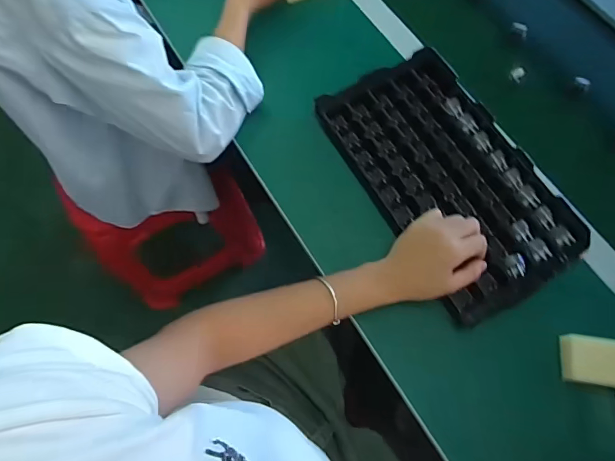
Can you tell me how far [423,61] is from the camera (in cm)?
61.3

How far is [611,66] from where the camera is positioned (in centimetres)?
83.9

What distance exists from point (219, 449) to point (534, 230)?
1.483 feet

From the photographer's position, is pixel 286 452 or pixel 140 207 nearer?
pixel 286 452

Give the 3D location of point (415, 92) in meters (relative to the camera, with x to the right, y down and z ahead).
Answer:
(0.156, -0.199, 0.594)

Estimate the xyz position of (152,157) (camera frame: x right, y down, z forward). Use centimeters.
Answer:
(-25.6, -12.1, 69.2)

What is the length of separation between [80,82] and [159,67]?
0.305 feet

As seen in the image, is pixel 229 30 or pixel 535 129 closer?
pixel 229 30

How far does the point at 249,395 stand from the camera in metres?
0.531

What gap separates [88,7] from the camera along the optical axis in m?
0.406

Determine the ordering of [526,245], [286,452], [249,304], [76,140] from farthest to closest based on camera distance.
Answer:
[76,140] > [526,245] > [249,304] > [286,452]

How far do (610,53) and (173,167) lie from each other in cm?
90.4

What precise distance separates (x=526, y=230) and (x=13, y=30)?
61.3 centimetres

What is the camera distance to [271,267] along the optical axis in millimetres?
1313

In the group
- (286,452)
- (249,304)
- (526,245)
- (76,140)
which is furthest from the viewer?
(76,140)

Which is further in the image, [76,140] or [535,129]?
[535,129]

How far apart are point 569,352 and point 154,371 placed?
0.453m

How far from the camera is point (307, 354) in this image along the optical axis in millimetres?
629

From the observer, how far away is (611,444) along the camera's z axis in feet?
1.473

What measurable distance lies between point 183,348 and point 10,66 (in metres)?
0.355

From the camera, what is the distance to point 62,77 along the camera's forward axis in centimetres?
46.9

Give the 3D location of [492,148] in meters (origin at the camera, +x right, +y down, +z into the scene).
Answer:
(0.253, -0.113, 0.561)

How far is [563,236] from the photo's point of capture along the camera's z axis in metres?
0.513
